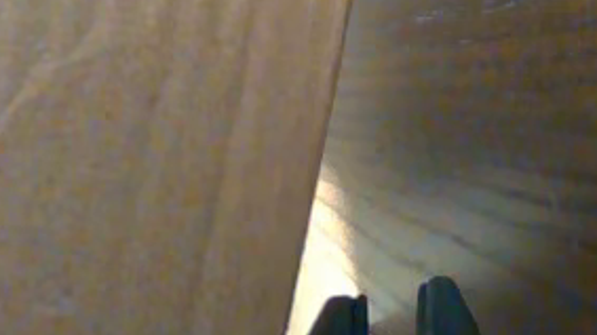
> Is the distance from the camera to the spot at pixel (366,207) smaller than the distance from the camera to the spot at pixel (547,93)?
no
> Report the point-to-point distance between the spot at pixel (547,93) and the spot at pixel (370,131). (in metres) Just the number.
0.091
> How far is the spot at pixel (382,11) from me, looking through this camera? (in metres) Just the number.
0.162
> I want to know how far the spot at pixel (551,230) is from the spot at pixel (382,11). (in metres) Just the number.
0.069
> Can you tell how far the spot at pixel (496,167) is from the camera? (in metres) Just the number.
0.134
> Camera distance of the spot at pixel (553,228)? (in metres) Just the number.
0.121
> Check which of the spot at pixel (370,131) and the spot at pixel (551,230) is farther from the camera.
spot at pixel (370,131)
> Find the distance between the spot at pixel (366,207) and the spot at pixel (496,167). (in metres) Just the number.
0.094
